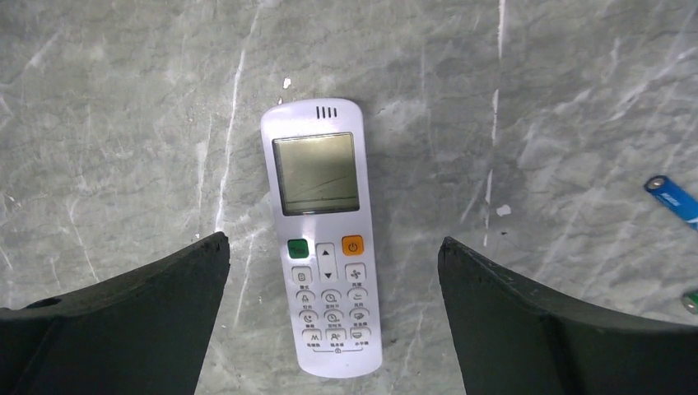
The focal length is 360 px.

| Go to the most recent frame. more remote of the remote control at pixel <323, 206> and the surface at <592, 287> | The surface at <592, 287> |
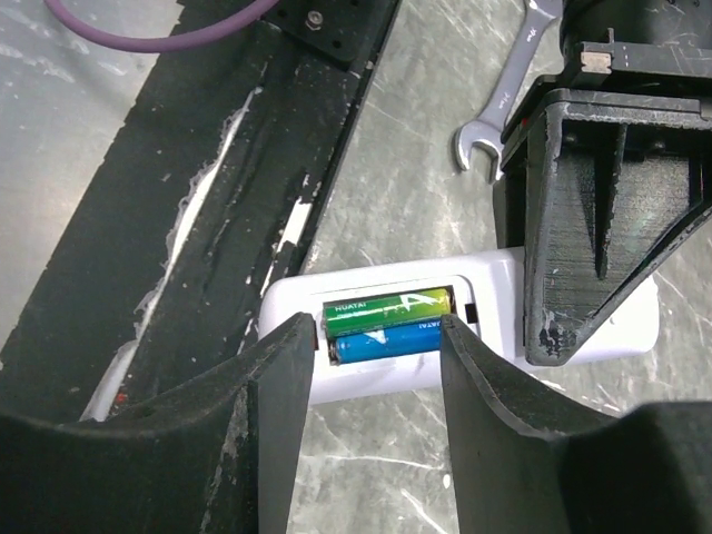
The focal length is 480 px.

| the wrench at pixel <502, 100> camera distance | 379 millimetres |
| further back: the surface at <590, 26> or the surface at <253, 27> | The surface at <253, 27> |
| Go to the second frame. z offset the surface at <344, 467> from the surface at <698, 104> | 147 millimetres |
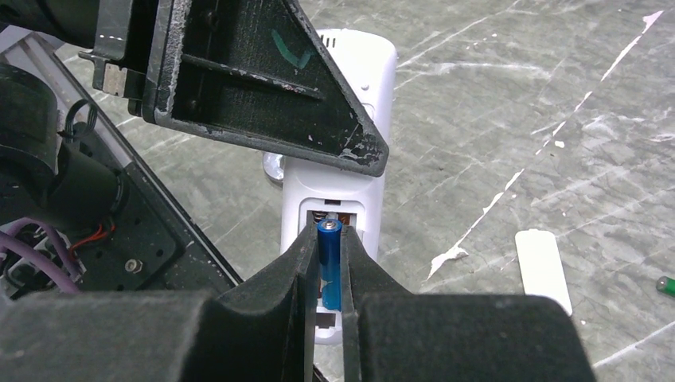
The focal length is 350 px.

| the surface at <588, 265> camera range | 239 millimetres |
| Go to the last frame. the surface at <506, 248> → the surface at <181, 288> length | 253 millimetres |
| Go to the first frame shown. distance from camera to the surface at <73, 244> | 197 millimetres |
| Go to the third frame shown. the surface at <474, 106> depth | 303 millimetres |
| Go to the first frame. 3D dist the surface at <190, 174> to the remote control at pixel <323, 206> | 75 millimetres |
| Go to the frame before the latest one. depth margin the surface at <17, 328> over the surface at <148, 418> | 173 millimetres |
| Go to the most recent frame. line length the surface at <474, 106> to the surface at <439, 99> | 31 millimetres |
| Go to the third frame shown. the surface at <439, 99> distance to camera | 311 millimetres |
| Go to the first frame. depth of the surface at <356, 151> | 158 millimetres |
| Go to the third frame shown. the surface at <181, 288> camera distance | 275 millimetres |
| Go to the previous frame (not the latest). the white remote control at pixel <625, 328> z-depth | 158 millimetres |
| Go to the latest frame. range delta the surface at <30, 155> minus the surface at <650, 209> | -41 millimetres |
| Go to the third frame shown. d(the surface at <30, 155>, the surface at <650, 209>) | 415 millimetres |
